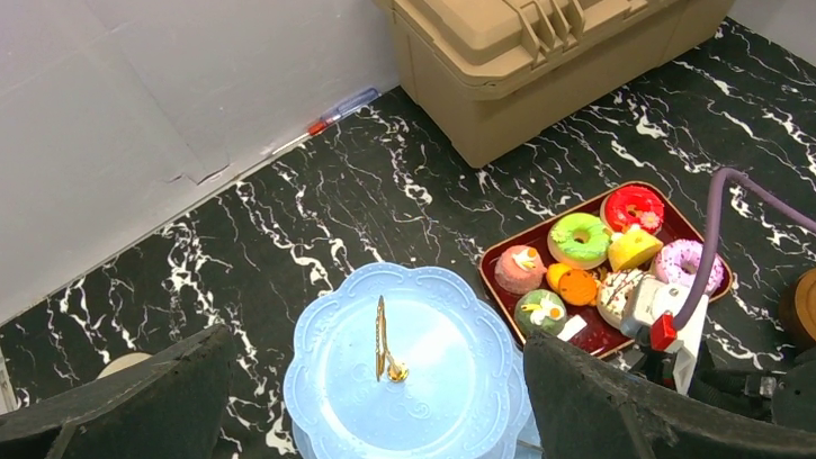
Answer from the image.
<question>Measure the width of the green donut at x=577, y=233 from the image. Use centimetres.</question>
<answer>roughly 6.3 centimetres</answer>
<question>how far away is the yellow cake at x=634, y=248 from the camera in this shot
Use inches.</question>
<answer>That's 20.4 inches.</answer>
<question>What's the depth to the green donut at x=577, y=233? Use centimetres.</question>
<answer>Roughly 56.3 centimetres from the viewpoint.</answer>
